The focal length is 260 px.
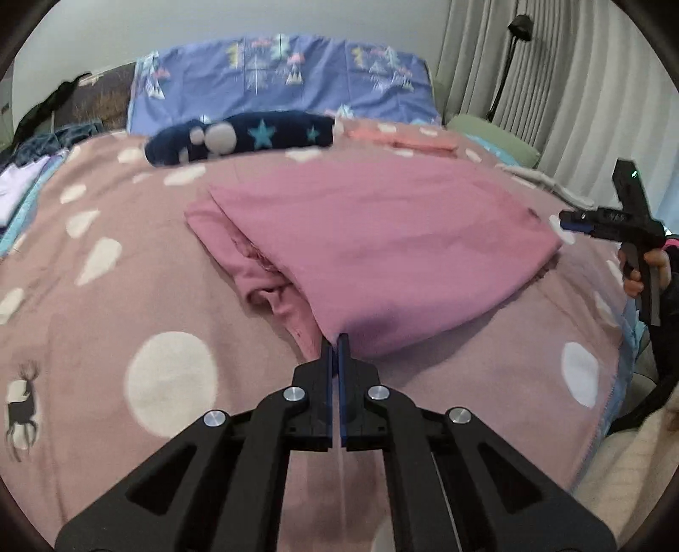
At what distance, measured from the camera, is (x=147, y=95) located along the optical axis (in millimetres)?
634

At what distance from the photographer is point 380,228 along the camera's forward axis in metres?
0.242

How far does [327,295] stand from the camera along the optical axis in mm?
155

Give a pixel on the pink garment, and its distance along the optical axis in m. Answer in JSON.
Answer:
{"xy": [382, 246], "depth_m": 0.220}

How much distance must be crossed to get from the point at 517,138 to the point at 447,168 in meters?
0.936

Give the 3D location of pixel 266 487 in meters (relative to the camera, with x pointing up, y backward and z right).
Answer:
(-0.046, -0.041, -0.015)

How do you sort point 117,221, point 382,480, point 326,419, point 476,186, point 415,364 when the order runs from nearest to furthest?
point 326,419 < point 382,480 < point 415,364 < point 117,221 < point 476,186

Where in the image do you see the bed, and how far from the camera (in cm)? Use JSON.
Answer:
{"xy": [127, 272], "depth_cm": 18.1}

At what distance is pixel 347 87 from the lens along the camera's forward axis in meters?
0.974

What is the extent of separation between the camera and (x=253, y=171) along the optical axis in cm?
32.9

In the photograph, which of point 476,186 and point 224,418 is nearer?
point 224,418

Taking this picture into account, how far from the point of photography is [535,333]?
0.185 m

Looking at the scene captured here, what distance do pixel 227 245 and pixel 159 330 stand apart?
0.300 feet

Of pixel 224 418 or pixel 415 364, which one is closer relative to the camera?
pixel 224 418

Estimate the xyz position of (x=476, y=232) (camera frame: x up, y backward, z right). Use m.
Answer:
(0.050, -0.270, 0.161)

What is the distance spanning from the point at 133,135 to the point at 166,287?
29.32 inches

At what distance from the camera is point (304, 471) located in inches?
4.11

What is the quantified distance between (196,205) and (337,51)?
3.892ft

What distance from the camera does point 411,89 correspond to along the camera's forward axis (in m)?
1.066
